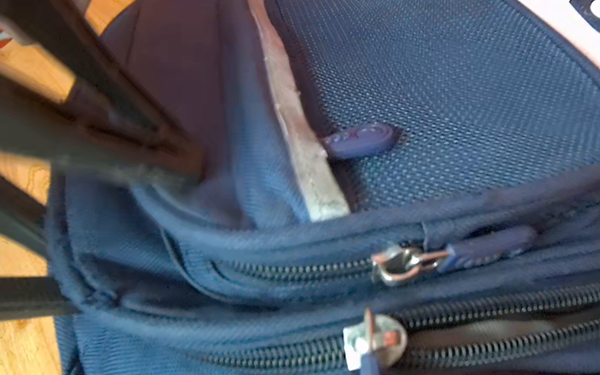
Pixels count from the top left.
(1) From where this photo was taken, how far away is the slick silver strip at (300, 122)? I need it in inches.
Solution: Maybe 5.3 in.
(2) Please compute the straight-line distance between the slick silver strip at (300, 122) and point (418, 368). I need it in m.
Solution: My estimate is 0.073 m.
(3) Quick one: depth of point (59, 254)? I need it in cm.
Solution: I'd estimate 14.0 cm.
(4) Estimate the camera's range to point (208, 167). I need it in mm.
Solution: Roughly 138 mm.
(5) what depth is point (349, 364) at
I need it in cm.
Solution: 9.9 cm, roughly.
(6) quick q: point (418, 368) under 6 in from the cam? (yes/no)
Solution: yes
